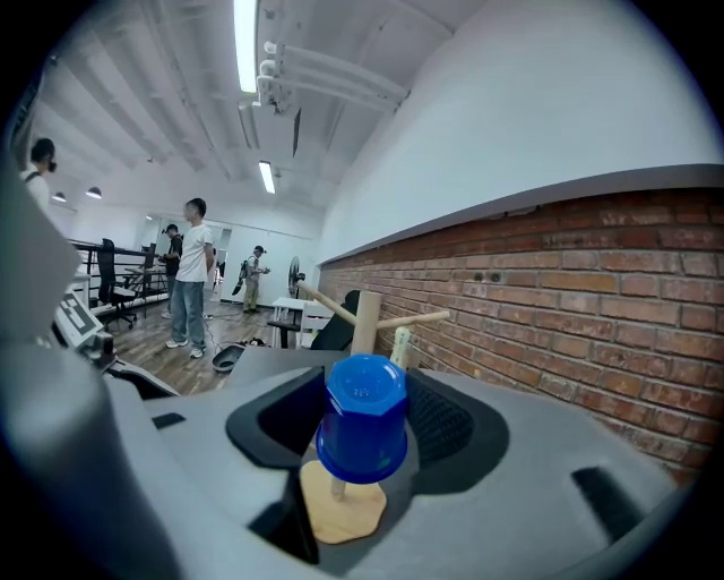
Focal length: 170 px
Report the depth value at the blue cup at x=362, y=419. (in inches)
3.1

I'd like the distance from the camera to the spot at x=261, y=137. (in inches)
66.6

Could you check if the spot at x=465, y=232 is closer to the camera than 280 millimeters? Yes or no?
No

